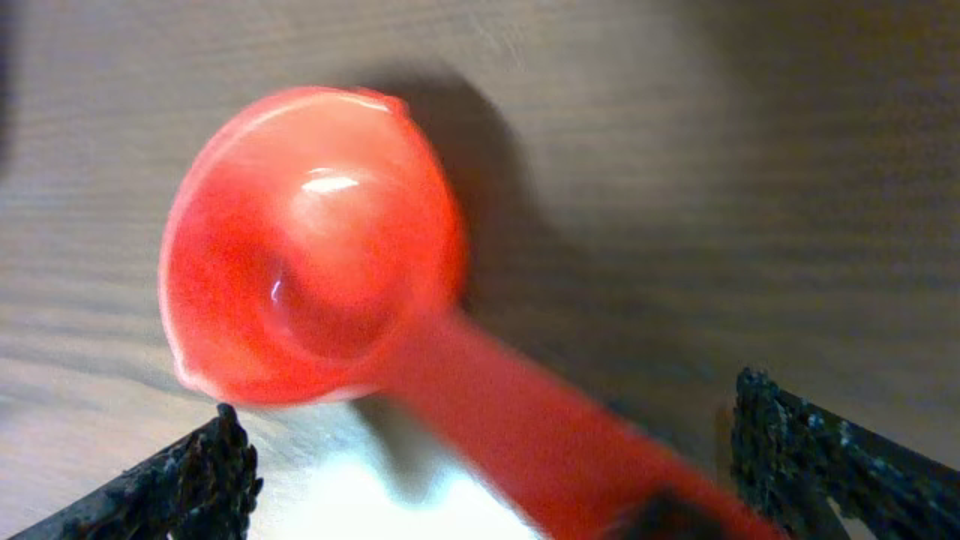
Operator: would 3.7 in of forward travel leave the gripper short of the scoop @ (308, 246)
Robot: No.
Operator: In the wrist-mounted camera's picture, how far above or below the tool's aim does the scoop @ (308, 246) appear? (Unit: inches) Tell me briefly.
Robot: Should be 1.0 in up.
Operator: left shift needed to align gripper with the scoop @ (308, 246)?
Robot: Yes.
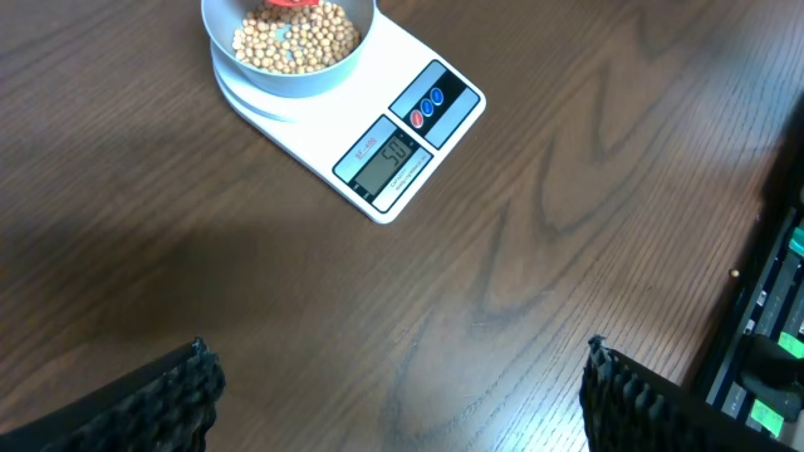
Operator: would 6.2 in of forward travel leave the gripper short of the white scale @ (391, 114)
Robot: Yes.
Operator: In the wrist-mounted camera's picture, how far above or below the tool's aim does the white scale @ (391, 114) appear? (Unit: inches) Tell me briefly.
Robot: Should be 0.2 in up.
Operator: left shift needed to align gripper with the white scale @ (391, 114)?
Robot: Yes.
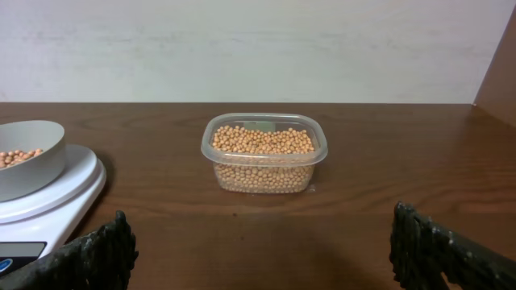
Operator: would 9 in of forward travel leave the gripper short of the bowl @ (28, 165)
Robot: No.
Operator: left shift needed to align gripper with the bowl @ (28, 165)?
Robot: Yes.
